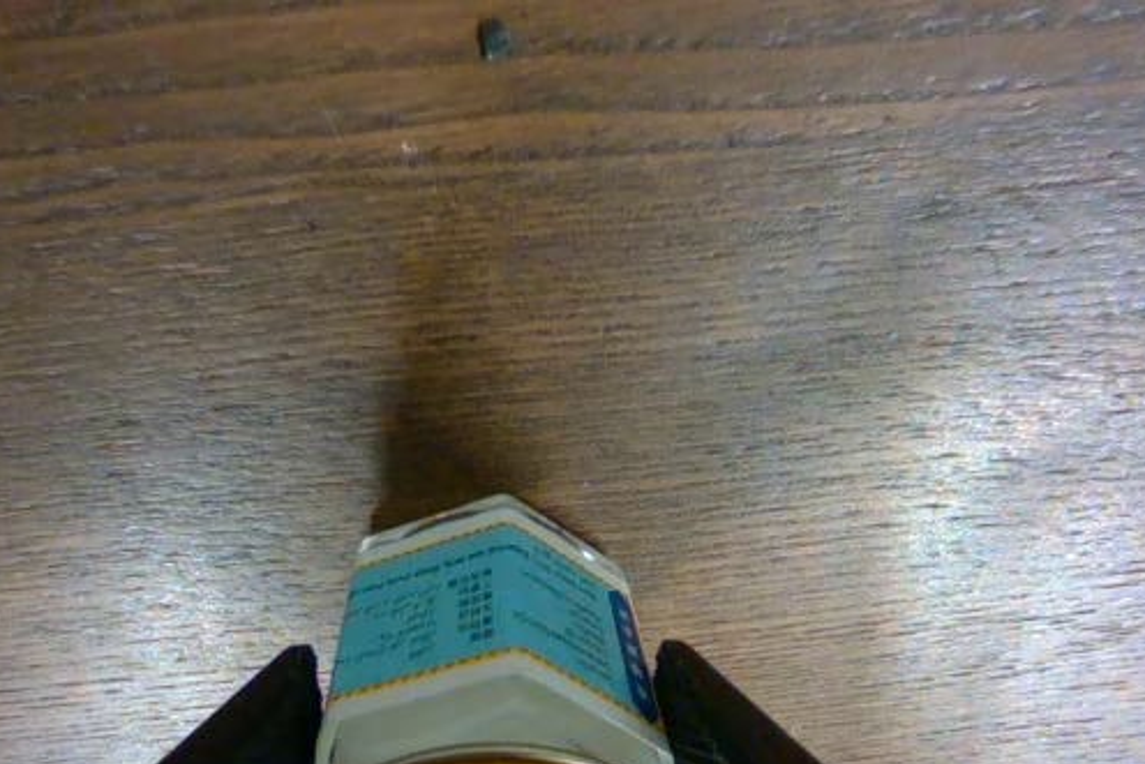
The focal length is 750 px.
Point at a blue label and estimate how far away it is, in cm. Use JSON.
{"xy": [462, 601], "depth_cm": 8.3}
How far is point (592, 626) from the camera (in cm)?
8.6
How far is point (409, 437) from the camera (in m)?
0.10
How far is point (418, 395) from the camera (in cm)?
10.2
